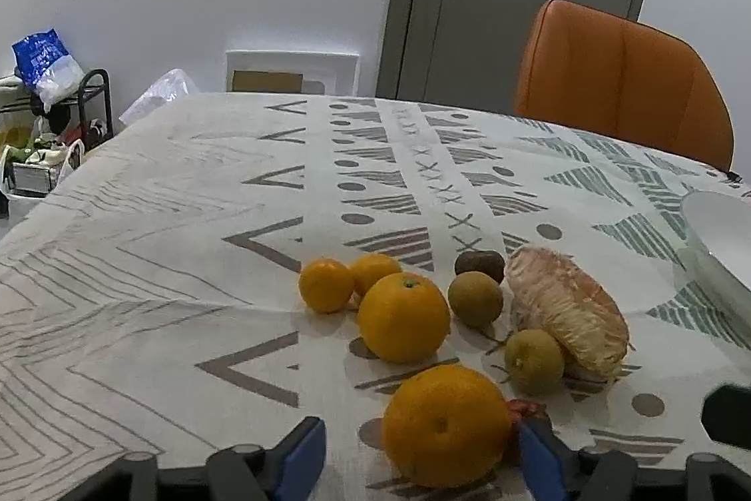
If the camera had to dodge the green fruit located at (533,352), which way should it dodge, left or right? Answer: left
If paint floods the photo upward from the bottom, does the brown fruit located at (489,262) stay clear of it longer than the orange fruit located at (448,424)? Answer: yes
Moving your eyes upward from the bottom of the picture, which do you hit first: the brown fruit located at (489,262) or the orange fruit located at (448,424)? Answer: the orange fruit
